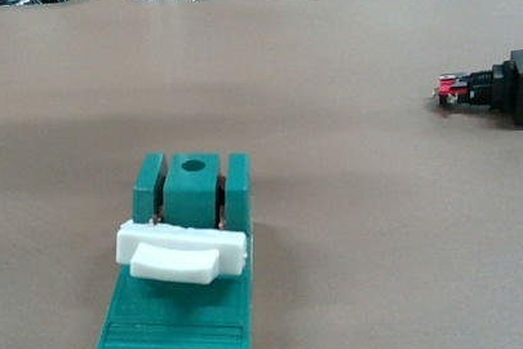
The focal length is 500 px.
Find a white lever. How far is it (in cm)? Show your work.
Pixel: (181, 253)
Opposite edges: (116, 247), (244, 260)
Size in pixels = √((244 - 116)² + (260 - 247)²) = 129 px
Real size ≈ 4.1 cm
Distance = focal length · real size / size in pixels = 500 · 4.1 / 129 = 15.9 cm
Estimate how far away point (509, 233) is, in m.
0.219
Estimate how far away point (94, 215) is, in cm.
24.6
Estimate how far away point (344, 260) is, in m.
0.209
